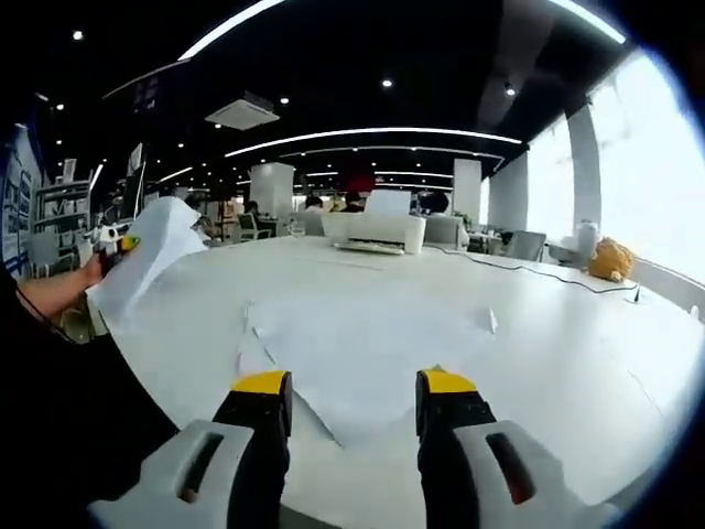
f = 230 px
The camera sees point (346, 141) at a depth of 4.77 m.
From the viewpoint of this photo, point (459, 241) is 2.14 m away.
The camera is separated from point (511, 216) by 4.12 m.
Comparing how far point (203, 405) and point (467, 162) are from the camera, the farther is point (467, 162).
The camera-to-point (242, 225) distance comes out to 3.64 m.
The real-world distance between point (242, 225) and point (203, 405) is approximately 4.03 m.
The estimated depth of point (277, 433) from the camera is 0.06 m.
